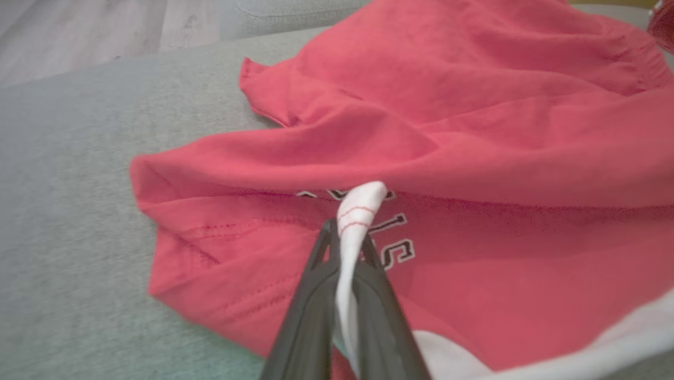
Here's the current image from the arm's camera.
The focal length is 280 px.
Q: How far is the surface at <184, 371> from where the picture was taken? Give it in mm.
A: 87 mm or so.
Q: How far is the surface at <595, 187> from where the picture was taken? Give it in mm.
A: 94 mm or so.
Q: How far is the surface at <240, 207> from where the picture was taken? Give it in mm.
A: 107 mm or so.
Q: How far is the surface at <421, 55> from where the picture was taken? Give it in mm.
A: 135 mm or so.
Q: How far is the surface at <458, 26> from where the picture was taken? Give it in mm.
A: 162 mm or so.
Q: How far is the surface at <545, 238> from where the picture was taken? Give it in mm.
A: 103 mm or so.
